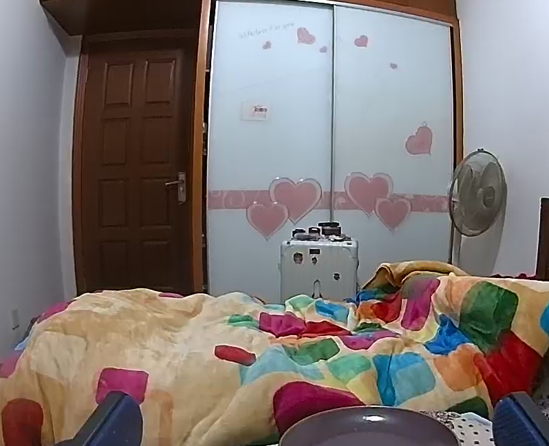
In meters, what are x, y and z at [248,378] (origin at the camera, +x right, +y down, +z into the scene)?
(-0.046, 0.254, 0.661)

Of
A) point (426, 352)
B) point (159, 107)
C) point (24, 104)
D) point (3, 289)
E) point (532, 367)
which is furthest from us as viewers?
point (159, 107)

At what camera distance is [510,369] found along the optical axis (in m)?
0.675

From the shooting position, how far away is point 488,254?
2077 mm

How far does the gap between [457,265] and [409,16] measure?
1530mm

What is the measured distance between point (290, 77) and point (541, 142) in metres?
1.344

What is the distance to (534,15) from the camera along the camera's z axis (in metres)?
1.607

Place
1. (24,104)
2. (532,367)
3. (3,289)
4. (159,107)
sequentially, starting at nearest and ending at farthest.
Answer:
1. (532,367)
2. (3,289)
3. (24,104)
4. (159,107)

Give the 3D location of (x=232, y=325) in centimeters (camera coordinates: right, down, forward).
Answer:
(-10.5, 24.6, 100.5)

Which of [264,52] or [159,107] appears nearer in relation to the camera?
[264,52]

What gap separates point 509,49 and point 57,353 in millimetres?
2295

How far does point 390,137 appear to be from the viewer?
7.613 ft

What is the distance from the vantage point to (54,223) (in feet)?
8.374

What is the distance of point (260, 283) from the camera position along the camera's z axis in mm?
2268

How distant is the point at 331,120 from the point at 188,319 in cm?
157.1

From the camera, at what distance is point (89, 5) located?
2161 mm

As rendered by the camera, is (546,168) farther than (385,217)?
No

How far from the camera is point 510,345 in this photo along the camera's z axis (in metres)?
0.710

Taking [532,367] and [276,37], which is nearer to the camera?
[532,367]

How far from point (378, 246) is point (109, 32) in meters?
2.328

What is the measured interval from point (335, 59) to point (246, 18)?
0.553m

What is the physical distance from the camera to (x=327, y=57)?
2.259 meters

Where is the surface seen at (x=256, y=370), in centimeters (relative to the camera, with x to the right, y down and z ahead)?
(-3.2, 24.3, 67.1)
